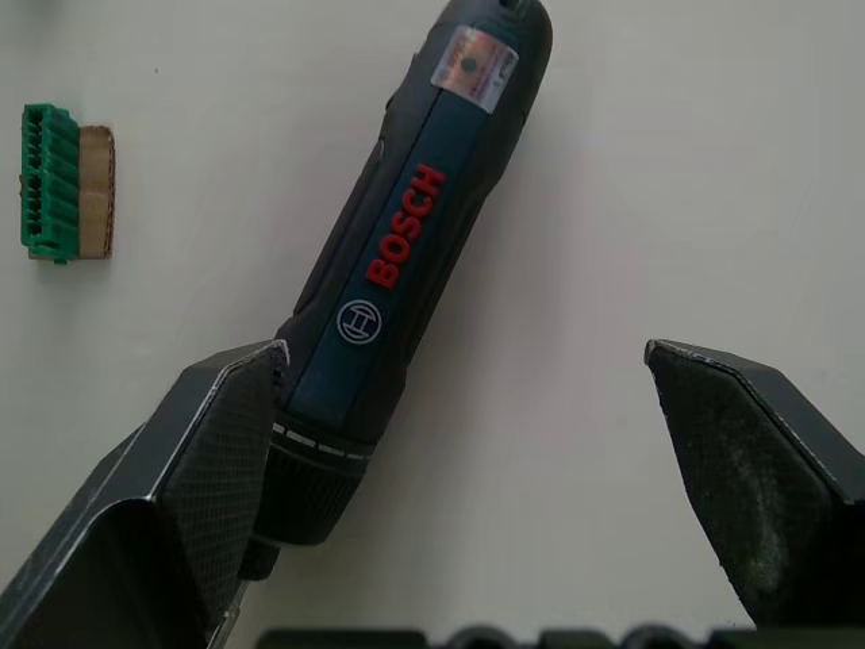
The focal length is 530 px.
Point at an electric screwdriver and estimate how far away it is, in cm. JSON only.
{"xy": [457, 111], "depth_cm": 14.4}
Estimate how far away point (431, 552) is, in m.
0.168
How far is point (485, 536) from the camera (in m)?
0.169
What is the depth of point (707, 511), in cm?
8.3
